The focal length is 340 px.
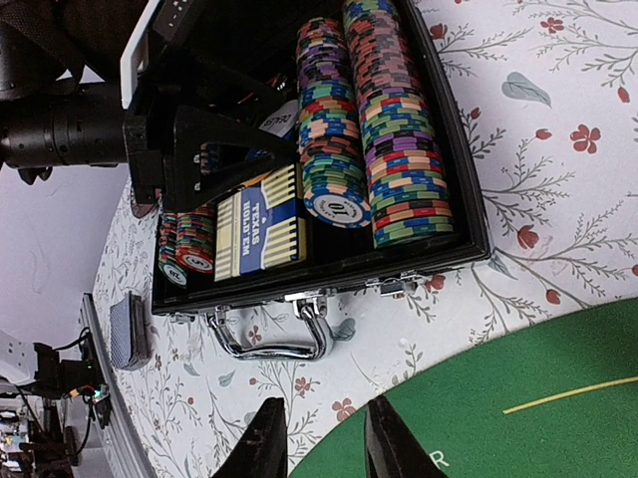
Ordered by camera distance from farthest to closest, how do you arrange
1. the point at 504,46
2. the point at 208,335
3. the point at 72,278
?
the point at 72,278 > the point at 208,335 > the point at 504,46

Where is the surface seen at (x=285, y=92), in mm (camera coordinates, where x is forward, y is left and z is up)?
(256, 28, 116)

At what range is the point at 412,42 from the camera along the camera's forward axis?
0.171 m

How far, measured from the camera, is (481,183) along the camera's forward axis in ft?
0.532

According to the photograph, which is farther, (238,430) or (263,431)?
(238,430)

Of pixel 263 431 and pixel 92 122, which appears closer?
pixel 263 431

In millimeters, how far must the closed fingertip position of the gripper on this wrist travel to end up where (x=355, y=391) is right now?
99

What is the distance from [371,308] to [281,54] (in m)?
0.204

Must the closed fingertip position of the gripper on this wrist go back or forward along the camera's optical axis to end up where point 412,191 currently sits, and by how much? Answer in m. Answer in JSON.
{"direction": "forward", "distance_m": 0.047}

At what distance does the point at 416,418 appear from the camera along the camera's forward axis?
0.506ft

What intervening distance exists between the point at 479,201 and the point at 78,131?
0.727 feet

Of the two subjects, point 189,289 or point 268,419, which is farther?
point 189,289

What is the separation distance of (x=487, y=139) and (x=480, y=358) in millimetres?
113

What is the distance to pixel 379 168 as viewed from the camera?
15.2 cm

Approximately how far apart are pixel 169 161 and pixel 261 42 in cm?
16.5

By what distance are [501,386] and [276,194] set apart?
0.561ft

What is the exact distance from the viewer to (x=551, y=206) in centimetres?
13.7

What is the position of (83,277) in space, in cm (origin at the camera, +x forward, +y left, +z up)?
(61.7, 52.0, -8.9)

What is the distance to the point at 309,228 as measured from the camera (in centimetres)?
20.0

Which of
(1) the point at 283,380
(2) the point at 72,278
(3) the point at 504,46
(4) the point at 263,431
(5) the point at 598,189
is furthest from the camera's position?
(2) the point at 72,278

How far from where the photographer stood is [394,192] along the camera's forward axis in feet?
0.471

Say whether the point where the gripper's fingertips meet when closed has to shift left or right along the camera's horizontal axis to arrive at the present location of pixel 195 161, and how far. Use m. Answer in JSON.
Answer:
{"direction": "left", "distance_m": 0.070}

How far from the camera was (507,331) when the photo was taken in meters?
0.139

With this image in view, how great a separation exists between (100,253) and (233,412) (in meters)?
0.567

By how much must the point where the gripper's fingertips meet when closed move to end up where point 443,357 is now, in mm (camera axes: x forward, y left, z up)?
(63, -60, -8)

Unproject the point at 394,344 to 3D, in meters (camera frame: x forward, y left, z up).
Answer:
(0.175, -0.040, -0.058)

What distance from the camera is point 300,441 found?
7.80 inches
